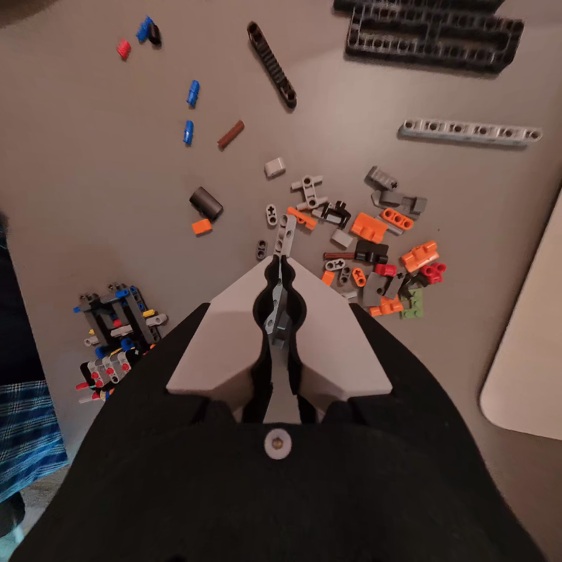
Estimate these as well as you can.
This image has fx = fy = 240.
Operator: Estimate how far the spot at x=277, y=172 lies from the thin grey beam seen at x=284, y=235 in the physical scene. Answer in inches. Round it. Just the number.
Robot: 2
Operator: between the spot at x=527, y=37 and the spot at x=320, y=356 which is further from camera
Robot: spot at x=527, y=37
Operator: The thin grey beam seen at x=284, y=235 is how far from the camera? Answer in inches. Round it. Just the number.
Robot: 7
